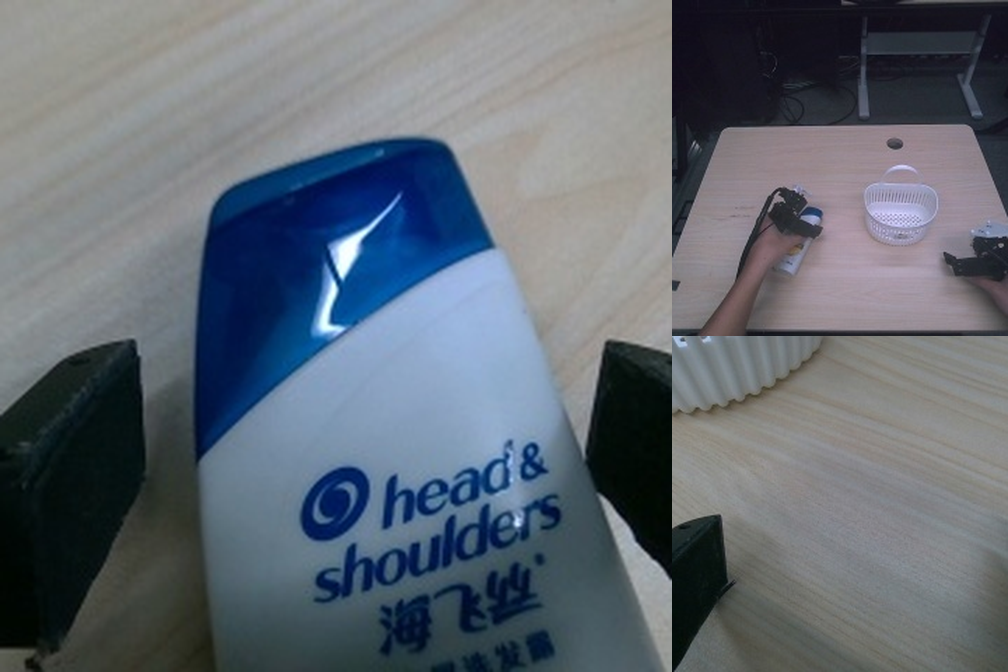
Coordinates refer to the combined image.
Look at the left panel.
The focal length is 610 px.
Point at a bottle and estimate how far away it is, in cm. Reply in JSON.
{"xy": [393, 462], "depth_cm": 7.7}
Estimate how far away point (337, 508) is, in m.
0.076
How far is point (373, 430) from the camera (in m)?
0.078
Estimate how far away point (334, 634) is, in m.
0.073
